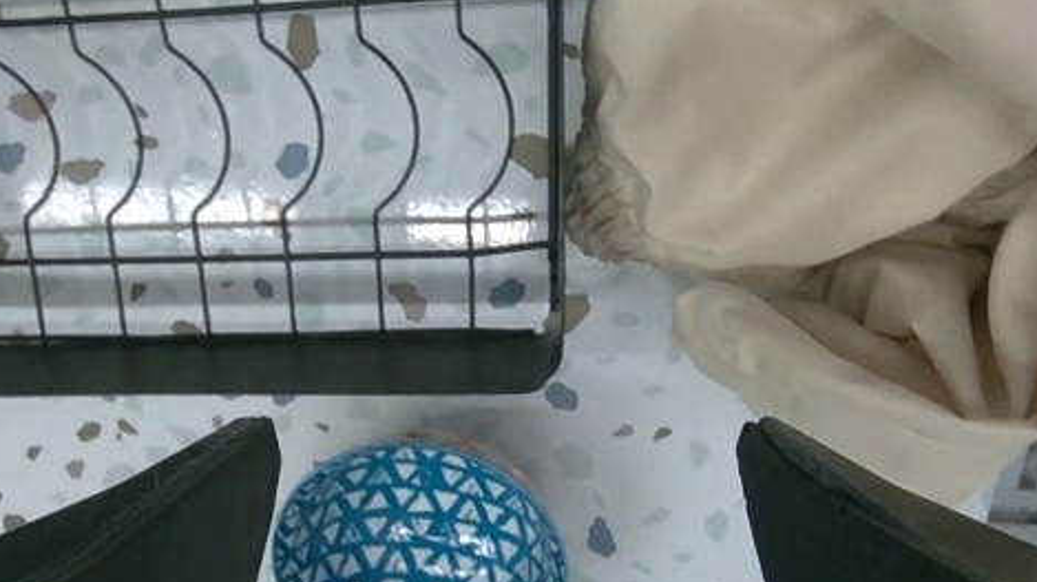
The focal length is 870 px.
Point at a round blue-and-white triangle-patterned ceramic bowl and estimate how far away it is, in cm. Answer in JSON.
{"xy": [419, 556], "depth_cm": 39.3}
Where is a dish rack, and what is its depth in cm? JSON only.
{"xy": [217, 144], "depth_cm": 34.4}
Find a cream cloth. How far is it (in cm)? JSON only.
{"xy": [1009, 45], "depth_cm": 19.5}
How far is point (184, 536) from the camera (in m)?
0.107
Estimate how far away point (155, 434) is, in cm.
39.6
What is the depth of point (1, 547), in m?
0.089
